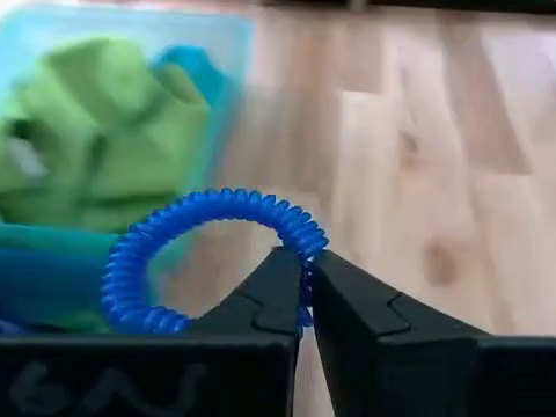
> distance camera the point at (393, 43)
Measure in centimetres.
The camera is 40.8 centimetres from the point at (393, 43).
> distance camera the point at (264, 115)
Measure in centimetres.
The camera is 33.7 centimetres from the point at (264, 115).
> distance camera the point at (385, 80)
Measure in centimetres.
The camera is 36.9 centimetres from the point at (385, 80).
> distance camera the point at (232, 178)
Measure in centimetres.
The camera is 29.1 centimetres from the point at (232, 178).
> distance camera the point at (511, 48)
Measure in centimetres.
The camera is 40.7 centimetres from the point at (511, 48).
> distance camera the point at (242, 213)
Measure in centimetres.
The camera is 10.3 centimetres from the point at (242, 213).
